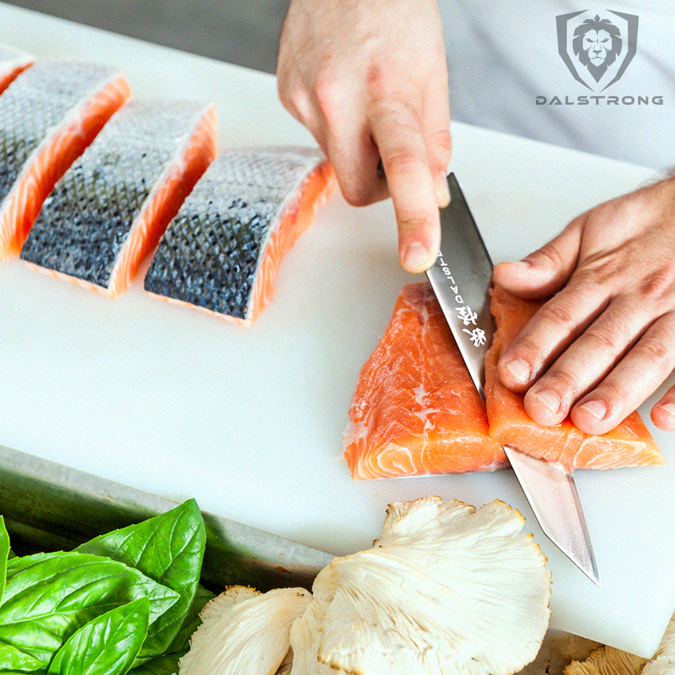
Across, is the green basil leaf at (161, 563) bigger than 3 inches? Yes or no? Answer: No.
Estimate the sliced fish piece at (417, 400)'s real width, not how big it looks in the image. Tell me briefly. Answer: Around 2.2 inches across.
